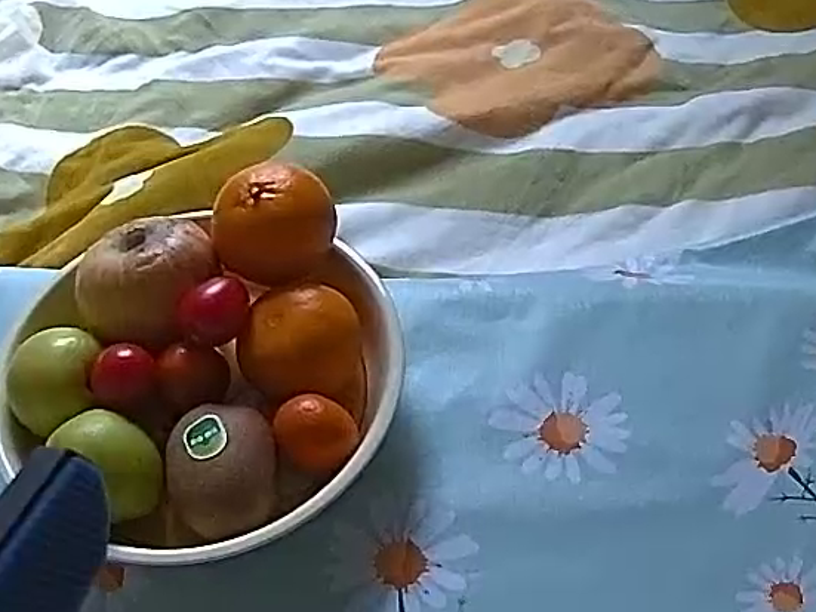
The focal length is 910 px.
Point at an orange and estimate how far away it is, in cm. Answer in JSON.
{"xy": [273, 217], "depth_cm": 41.4}
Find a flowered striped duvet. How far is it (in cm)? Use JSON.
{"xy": [536, 57], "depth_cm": 92.0}
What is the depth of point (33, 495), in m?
0.100
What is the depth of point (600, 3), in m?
1.002
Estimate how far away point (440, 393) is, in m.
0.425
